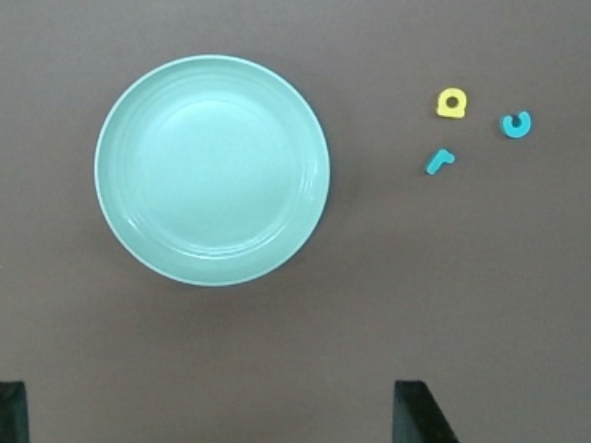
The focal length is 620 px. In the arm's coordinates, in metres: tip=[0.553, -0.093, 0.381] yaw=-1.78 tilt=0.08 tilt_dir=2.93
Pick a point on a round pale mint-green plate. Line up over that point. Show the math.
Round pale mint-green plate: pixel (210, 171)
Going straight down, the gripper lands at: (239, 157)
Error right in the picture ≈ -0.026 m
Error up in the picture ≈ -0.012 m
Picture right, in the arm's axes = (cos(yaw), sin(yaw)) = (cos(-1.78), sin(-1.78)) = (-0.208, -0.978)
Picture up, in the arm's axes = (-sin(yaw), cos(yaw)) = (0.978, -0.208)
Move = error right · picture right + error up · picture up = -0.026 · (-0.208, -0.978) + (-0.012) · (0.978, -0.208) = (-0.006, 0.028) m
New position = tip + move = (0.553, -0.093) + (-0.006, 0.028) = (0.547, -0.065) m
Length of the move = √((-0.006)² + 0.028²) = 0.029 m
Lined up already (within 0.02 m)? 0.029 ≥ 0.02, so no
